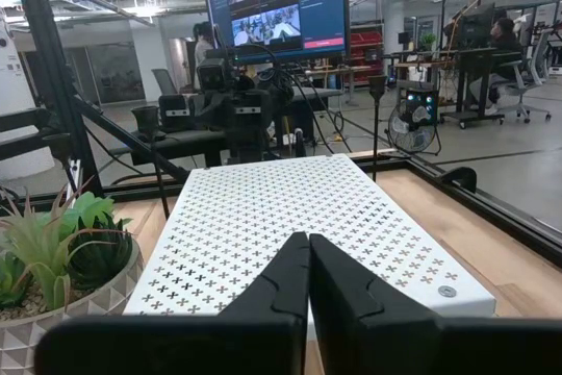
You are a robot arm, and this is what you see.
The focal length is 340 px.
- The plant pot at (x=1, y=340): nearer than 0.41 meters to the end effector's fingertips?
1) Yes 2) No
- 1) Yes
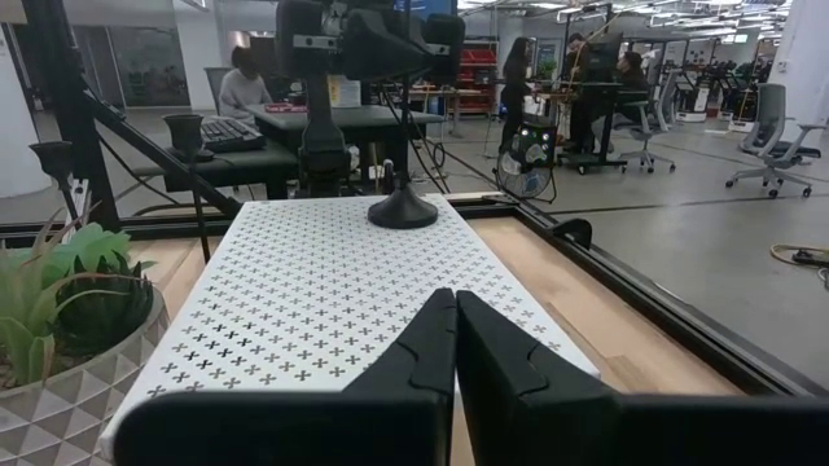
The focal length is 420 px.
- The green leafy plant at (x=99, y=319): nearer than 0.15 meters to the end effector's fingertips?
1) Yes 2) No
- 2) No
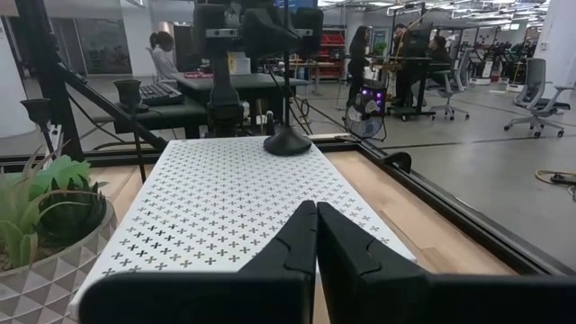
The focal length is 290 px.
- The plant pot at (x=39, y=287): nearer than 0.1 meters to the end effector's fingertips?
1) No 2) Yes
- 1) No
